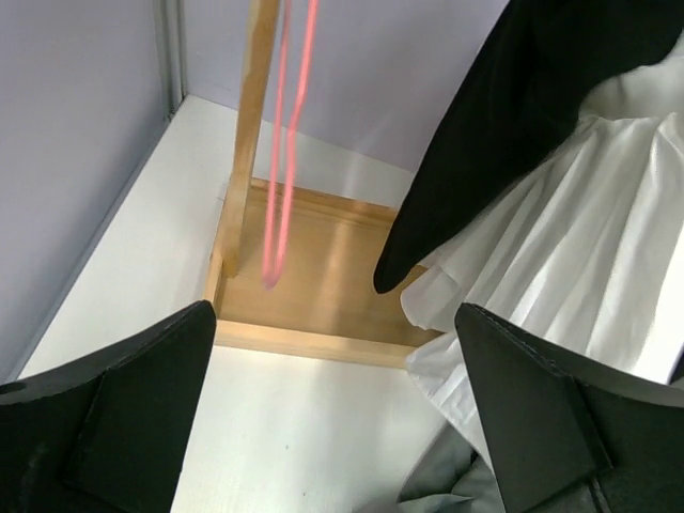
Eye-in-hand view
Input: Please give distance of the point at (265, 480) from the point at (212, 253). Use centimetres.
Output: 27.7 centimetres
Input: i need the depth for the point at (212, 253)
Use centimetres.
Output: 53.4 centimetres
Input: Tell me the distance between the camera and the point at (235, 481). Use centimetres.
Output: 45.8 centimetres
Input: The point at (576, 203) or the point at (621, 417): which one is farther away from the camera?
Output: the point at (576, 203)
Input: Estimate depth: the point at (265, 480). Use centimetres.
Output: 46.6 centimetres
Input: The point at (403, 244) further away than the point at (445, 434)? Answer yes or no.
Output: no
